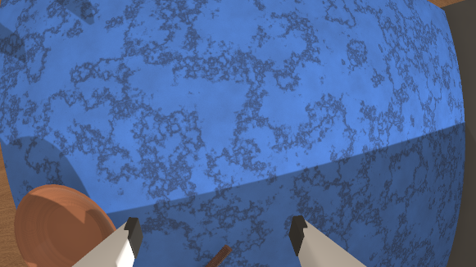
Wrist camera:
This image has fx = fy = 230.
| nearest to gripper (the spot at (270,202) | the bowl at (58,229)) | The spot at (270,202). |
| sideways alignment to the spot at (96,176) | Left: 131 mm. |
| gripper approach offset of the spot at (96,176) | 95 mm. |
